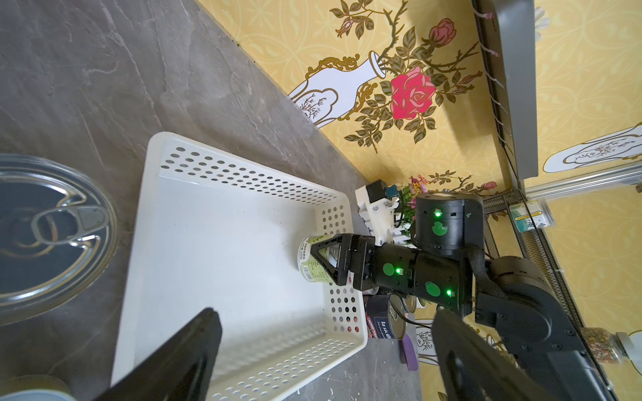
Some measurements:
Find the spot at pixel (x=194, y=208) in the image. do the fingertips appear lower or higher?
Lower
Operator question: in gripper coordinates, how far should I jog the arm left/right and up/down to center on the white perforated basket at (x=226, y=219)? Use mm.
Left: 142 millimeters, then down: 91 millimeters
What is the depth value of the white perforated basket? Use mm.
About 329 millimeters
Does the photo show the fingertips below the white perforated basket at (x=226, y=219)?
Yes
